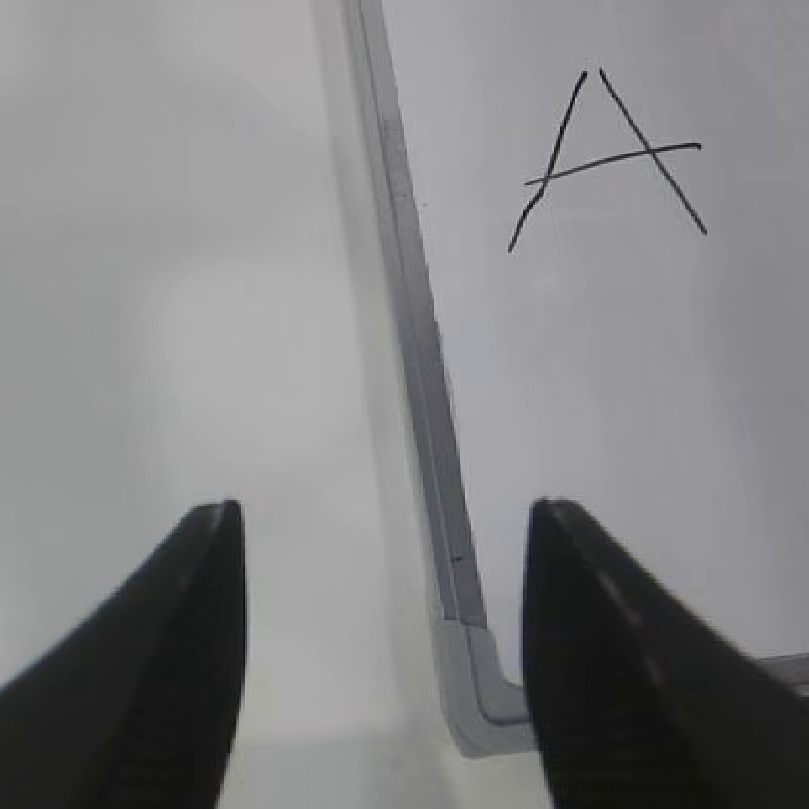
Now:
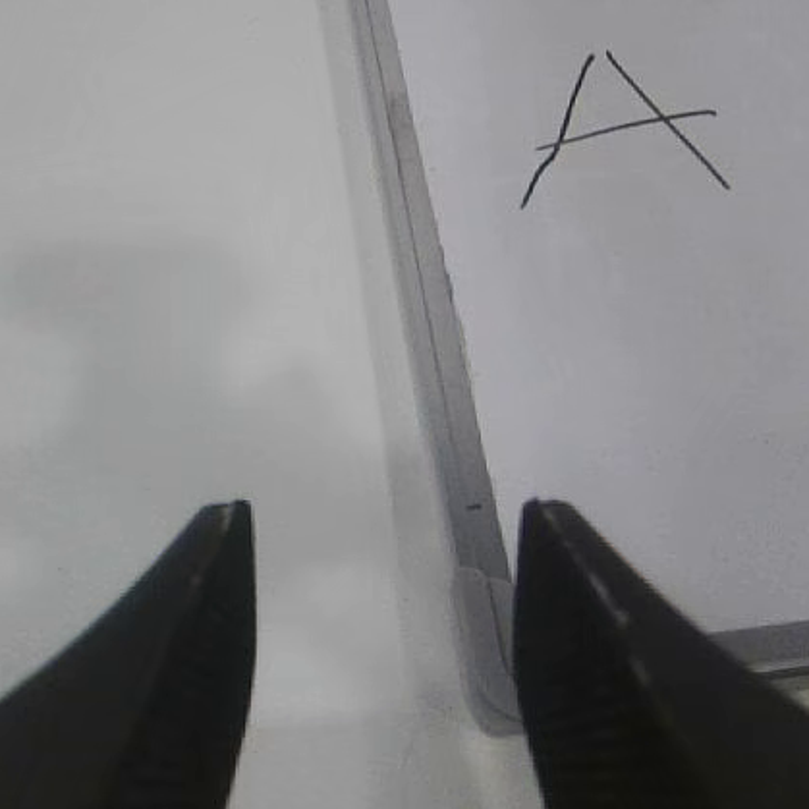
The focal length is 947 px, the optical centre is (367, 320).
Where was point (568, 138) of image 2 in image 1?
[557, 172]
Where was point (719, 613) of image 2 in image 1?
hidden
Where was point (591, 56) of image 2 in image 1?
[584, 74]
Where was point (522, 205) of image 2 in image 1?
[509, 247]
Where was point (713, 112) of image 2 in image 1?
[698, 145]
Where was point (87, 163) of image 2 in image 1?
[87, 188]
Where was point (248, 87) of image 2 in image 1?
[241, 98]
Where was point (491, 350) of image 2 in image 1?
[476, 405]
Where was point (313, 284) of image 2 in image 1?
[311, 329]
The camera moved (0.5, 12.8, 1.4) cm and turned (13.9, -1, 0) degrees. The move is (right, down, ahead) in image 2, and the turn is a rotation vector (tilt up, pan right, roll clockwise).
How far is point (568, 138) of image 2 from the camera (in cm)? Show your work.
In image 1: (557, 172)
Lens distortion: small
Without the rotation = (557, 172) rotated by (-13.9, 1, 0) degrees = (573, 403)
Disparity in y = 403 - 138 = 265 px
Pixels from centre = 403 - 320 = 83 px
Depth = (focal length · move down - pixels from centre · move ahead) / disparity = (947 · 12.8 - 83 · 1.4) / 265 = (12121.6 - 116.2) / 265 = 12005.4 / 265 = 45.3 cm
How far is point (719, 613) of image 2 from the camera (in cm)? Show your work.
In image 1: hidden, so can't triangulate
Estimated depth ≈ 33.1 cm
